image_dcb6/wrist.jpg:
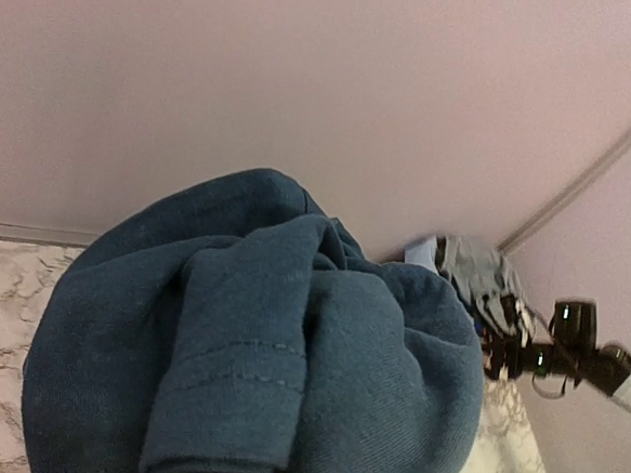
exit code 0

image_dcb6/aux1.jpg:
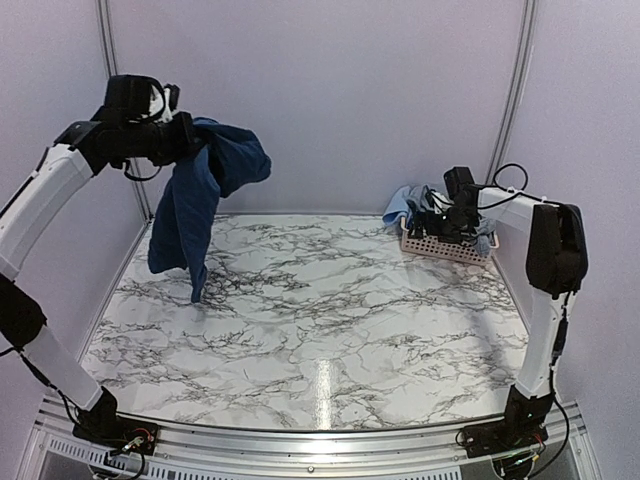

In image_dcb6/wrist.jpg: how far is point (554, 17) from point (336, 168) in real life 39.0 centimeters
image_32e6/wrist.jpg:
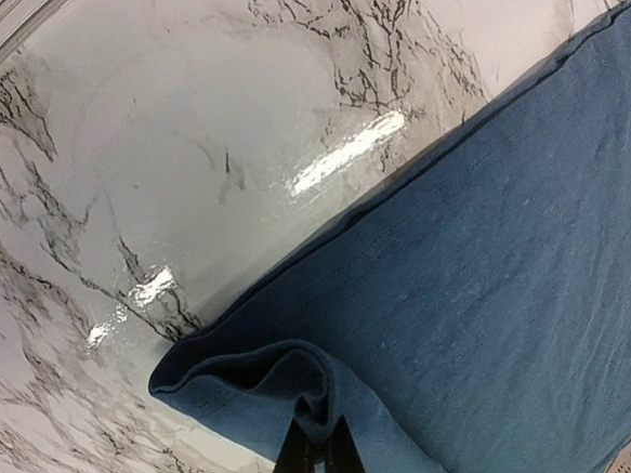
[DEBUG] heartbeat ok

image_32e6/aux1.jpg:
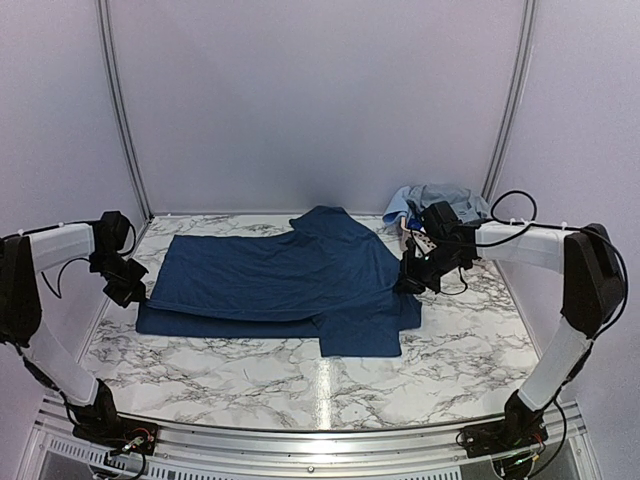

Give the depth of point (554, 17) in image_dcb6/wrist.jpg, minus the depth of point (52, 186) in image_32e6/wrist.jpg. 25.1 centimeters
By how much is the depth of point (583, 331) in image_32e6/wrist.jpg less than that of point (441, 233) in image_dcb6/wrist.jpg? 54.4 centimeters
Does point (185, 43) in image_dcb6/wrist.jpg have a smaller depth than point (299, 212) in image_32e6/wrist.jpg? No
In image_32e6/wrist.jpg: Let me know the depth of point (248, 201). 12.9 centimeters
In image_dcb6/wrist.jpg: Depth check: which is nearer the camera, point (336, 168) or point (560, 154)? Point (336, 168)
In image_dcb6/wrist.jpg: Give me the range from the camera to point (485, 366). 53.1 centimeters
